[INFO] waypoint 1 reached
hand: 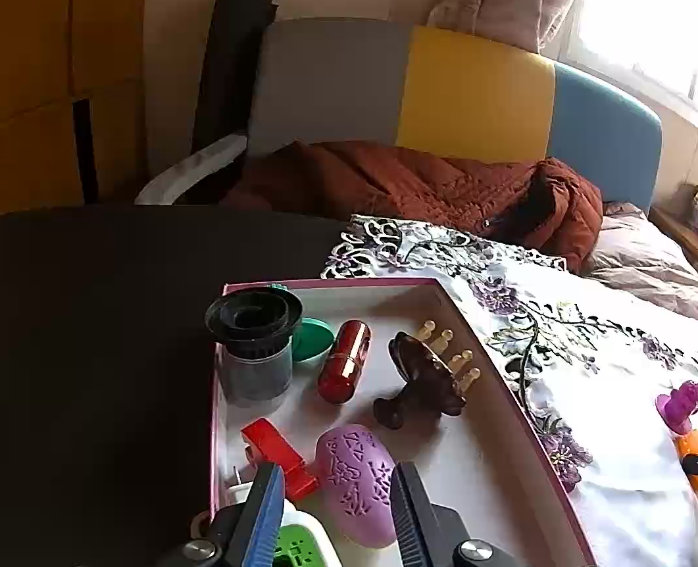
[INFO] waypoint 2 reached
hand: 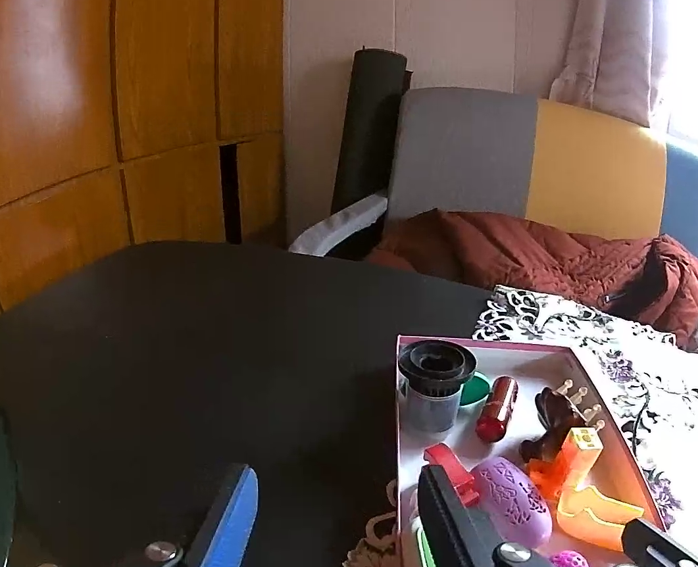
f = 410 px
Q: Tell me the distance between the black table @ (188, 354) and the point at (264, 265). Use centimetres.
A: 25.2 cm
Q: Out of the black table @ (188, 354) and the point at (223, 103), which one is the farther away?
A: the point at (223, 103)
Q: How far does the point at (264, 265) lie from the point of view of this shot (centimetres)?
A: 63.5 cm
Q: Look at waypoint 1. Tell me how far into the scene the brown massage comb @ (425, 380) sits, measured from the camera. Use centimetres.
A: 23.6 cm
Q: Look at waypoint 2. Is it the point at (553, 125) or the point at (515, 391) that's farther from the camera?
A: the point at (553, 125)
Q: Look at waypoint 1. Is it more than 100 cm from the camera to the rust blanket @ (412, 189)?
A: no
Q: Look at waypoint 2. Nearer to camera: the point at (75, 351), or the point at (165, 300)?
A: the point at (75, 351)
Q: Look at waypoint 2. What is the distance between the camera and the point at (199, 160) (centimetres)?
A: 107.6 cm
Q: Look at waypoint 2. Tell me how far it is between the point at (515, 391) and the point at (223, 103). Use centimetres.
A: 115.4 cm
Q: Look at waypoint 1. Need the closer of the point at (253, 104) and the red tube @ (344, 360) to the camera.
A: the red tube @ (344, 360)
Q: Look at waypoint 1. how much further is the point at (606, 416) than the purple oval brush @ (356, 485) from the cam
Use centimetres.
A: 10.3 cm
